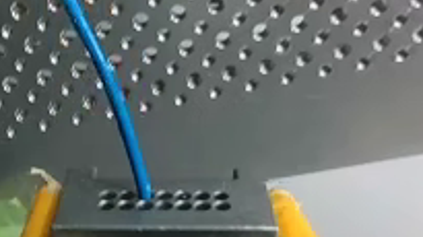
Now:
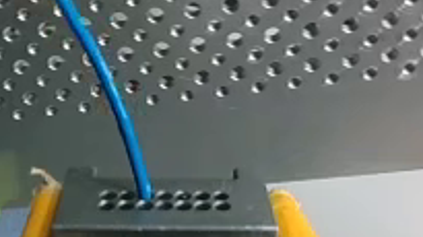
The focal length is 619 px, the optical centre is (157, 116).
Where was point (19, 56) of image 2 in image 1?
[41, 66]
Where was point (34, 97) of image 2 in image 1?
[59, 107]
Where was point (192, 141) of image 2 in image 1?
[223, 138]
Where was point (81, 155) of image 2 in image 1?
[110, 161]
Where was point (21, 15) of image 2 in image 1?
[40, 24]
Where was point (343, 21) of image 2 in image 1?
[371, 4]
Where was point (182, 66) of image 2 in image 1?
[208, 64]
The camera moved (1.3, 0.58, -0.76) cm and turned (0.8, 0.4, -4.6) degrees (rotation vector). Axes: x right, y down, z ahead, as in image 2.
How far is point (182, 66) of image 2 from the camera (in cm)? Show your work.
In image 1: (208, 64)
Lens distortion: small
Without the rotation = (208, 64) rotated by (-0.8, -0.4, 4.6) degrees = (207, 77)
Disparity in x = 207 − 182 = 25 px
Pixels from centre = 207 − 157 = 50 px
Depth = (focal length × move right − pixels from centre × move ahead) ÷ disparity = (619 × 1.3 − 50 × (-0.76)) ÷ 25 = (804.7 − (-38)) ÷ 25 = 842.7 ÷ 25 = 33.7 cm
